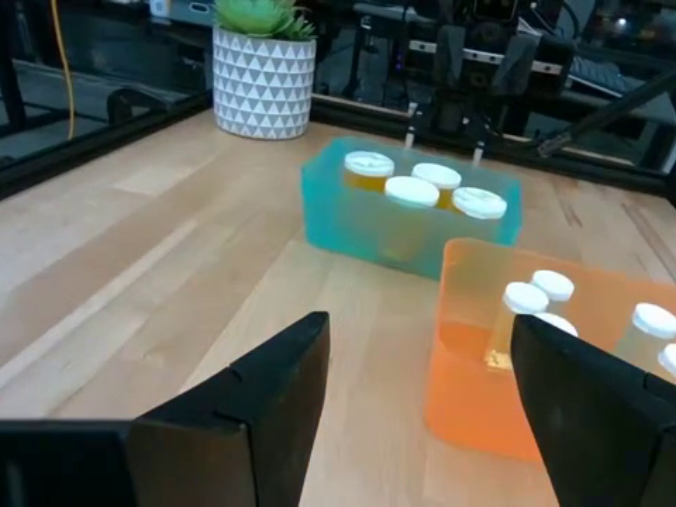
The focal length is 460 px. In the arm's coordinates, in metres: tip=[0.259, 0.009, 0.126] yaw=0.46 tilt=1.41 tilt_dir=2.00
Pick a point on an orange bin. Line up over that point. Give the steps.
Orange bin: pixel (472, 406)
Where the gripper would land: below the image
Gap right in the image ≈ 0.057 m
Gap up in the image ≈ 0.080 m
Image right, in the arm's axes = (cos(yaw), sin(yaw)) = (cos(0.46), sin(0.46)) = (0.896, 0.444)
Image up, in the arm's axes = (-sin(yaw), cos(yaw)) = (-0.444, 0.896)
Move = gap right × image right + gap up × image up = 0.057 × (0.896, 0.444) + 0.080 × (-0.444, 0.896) = (0.016, 0.097) m
Target = tip + move = (0.259, 0.009) + (0.016, 0.097) = (0.275, 0.106) m
Length of the move = √(0.016² + 0.097²) = 0.098 m
Already lined up (within 0.02 m)? 0.098 ≥ 0.02, so no
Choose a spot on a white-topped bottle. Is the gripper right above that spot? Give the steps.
White-topped bottle: pixel (551, 280)
Where the gripper would land: below the image
Gap right in the image ≈ 0.113 m
Gap up in the image ≈ 0.163 m
Image right, in the arm's axes = (cos(yaw), sin(yaw)) = (cos(0.46), sin(0.46)) = (0.896, 0.444)
Image up, in the arm's axes = (-sin(yaw), cos(yaw)) = (-0.444, 0.896)
Move = gap right × image right + gap up × image up = 0.113 × (0.896, 0.444) + 0.163 × (-0.444, 0.896) = (0.029, 0.196) m
Target = tip + move = (0.259, 0.009) + (0.029, 0.196) = (0.288, 0.205) m
Length of the move = √(0.029² + 0.196²) = 0.198 m
Lined up (within 0.02 m)? 0.198 ≥ 0.02, so no
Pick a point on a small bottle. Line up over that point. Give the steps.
Small bottle: pixel (366, 164)
Where the gripper would land: below the image
Gap right in the image ≈ -0.013 m
Gap up in the image ≈ 0.308 m
Image right, in the arm's axes = (cos(yaw), sin(yaw)) = (cos(0.46), sin(0.46)) = (0.896, 0.444)
Image up, in the arm's axes = (-sin(yaw), cos(yaw)) = (-0.444, 0.896)
Move = gap right × image right + gap up × image up = -0.013 × (0.896, 0.444) + 0.308 × (-0.444, 0.896) = (-0.148, 0.270) m
Target = tip + move = (0.259, 0.009) + (-0.148, 0.270) = (0.111, 0.279) m
Length of the move = √((-0.148)² + 0.270²) = 0.308 m
Already lined up (within 0.02 m)? 0.308 ≥ 0.02, so no
